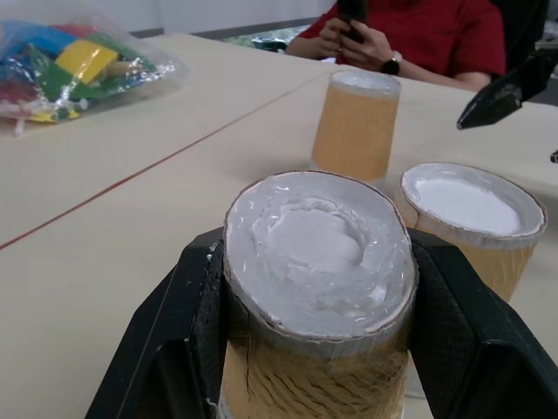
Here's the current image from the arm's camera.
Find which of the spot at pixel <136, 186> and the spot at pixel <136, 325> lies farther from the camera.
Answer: The spot at pixel <136, 186>
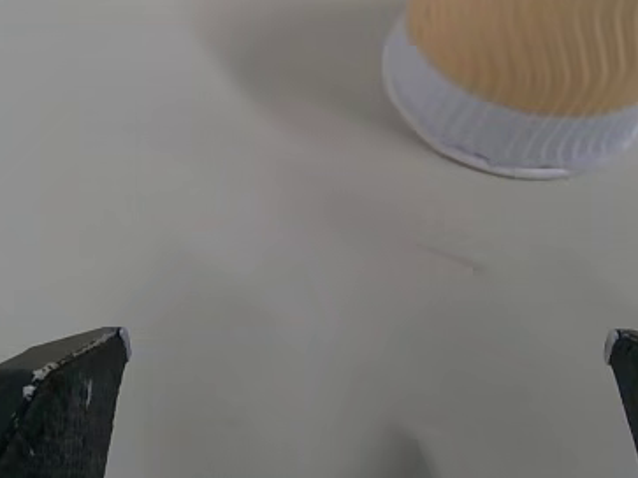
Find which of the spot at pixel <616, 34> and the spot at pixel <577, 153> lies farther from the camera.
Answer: The spot at pixel <577, 153>
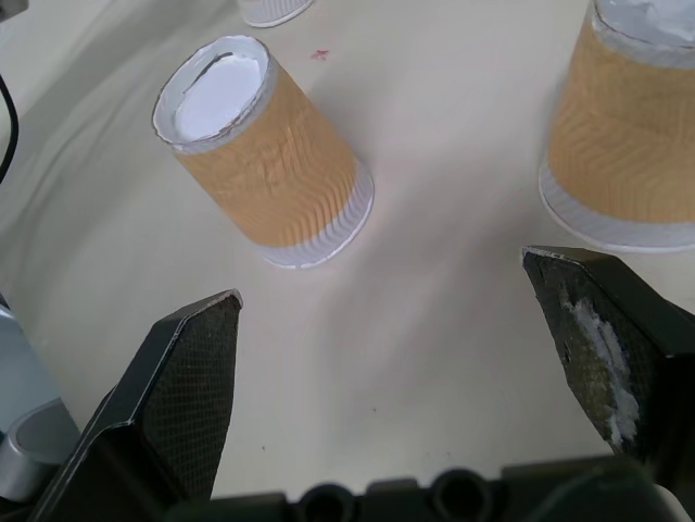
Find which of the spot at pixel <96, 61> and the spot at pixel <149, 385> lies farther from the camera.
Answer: The spot at pixel <96, 61>
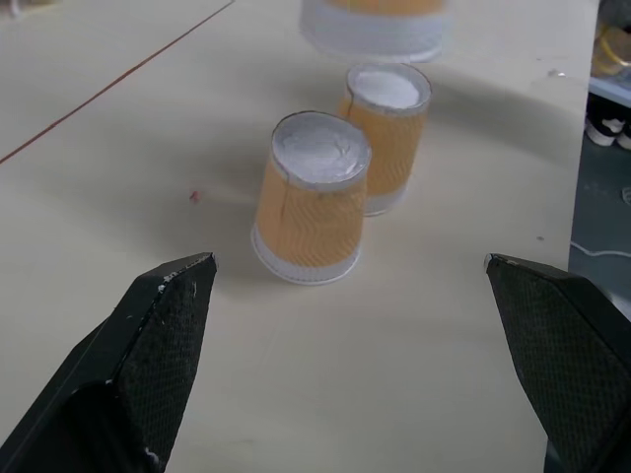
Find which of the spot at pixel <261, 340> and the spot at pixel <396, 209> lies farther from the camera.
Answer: The spot at pixel <396, 209>
